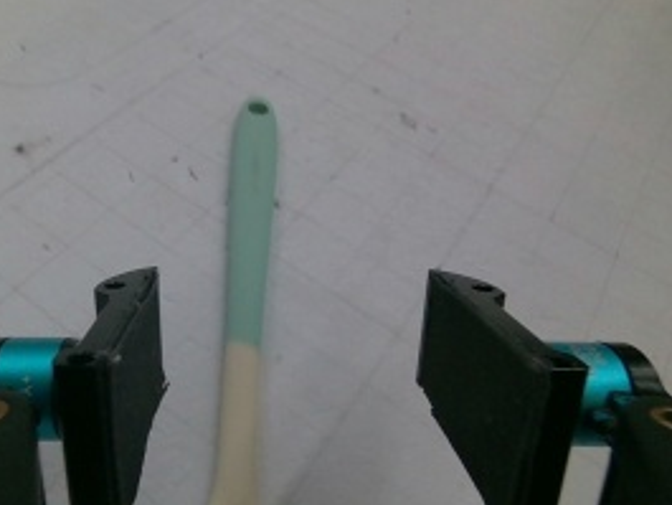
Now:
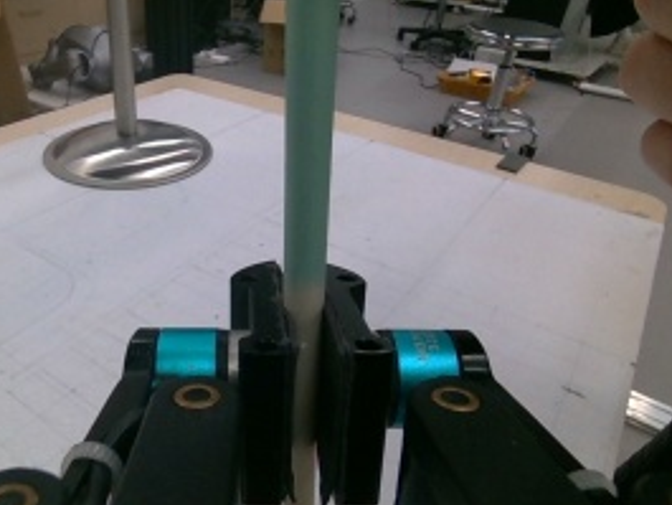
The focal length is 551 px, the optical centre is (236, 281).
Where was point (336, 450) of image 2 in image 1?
on the gripper
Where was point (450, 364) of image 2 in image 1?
on the gripper
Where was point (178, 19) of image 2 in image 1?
out of view
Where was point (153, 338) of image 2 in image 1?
on the gripper
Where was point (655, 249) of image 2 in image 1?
out of view
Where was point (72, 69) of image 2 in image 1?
out of view
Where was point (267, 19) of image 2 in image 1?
out of view
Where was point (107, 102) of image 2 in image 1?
out of view
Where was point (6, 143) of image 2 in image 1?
out of view
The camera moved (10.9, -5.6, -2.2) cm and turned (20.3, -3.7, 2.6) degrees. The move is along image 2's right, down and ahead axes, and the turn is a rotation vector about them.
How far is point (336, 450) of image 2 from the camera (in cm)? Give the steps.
In image 1: it moves with the camera, so can't triangulate
Depth by eye: about 8.4 cm
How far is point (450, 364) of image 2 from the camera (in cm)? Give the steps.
In image 1: it moves with the camera, so can't triangulate
Depth by eye: about 8.0 cm
